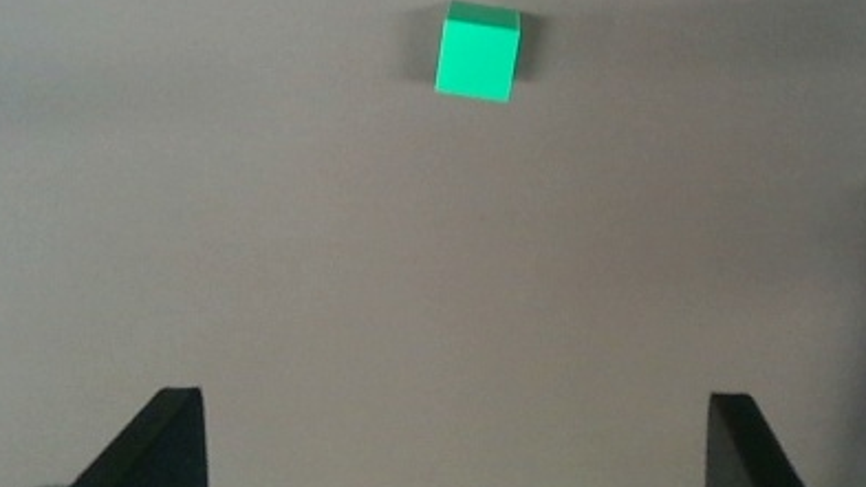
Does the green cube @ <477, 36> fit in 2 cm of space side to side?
no
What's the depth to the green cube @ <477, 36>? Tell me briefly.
About 38.7 cm.
